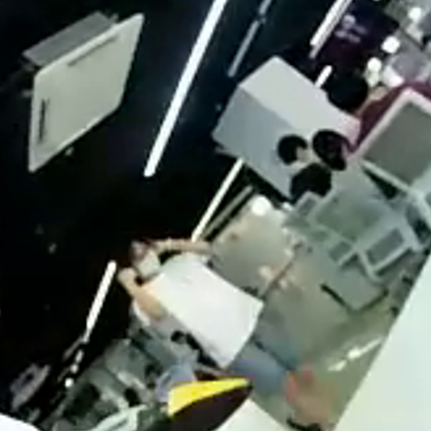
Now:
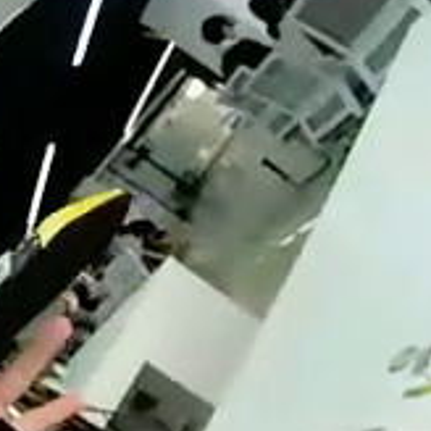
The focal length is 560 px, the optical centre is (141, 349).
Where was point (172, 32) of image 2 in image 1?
[242, 150]
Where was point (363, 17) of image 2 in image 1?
[427, 157]
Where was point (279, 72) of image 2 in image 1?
[343, 204]
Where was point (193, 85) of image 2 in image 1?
[259, 202]
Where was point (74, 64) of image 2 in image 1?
[146, 174]
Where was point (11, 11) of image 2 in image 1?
[92, 118]
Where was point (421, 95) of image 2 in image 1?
out of view
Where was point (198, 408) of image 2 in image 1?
out of view
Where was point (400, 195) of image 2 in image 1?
out of view
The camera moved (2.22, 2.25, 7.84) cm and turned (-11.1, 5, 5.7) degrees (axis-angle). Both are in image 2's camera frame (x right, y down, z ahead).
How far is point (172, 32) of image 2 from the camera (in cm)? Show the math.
In image 1: (242, 150)
Lens distortion: too large to triangulate
Estimated depth ≈ 474.1 cm
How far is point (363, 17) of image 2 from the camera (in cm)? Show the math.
In image 1: (427, 157)
Lens distortion: too large to triangulate
Estimated depth ≈ 187.4 cm
